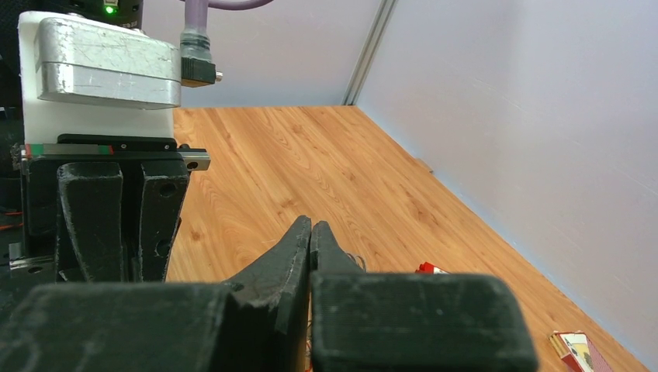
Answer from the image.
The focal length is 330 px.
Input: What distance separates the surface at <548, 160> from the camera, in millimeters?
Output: 642 millimeters
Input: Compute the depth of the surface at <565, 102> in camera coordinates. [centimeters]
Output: 60.8 centimeters
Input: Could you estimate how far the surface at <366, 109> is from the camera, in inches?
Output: 39.3 inches
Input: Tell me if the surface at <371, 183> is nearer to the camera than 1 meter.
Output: yep
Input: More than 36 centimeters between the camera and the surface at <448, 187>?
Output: yep
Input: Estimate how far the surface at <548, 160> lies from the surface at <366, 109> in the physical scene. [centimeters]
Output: 50.4 centimeters
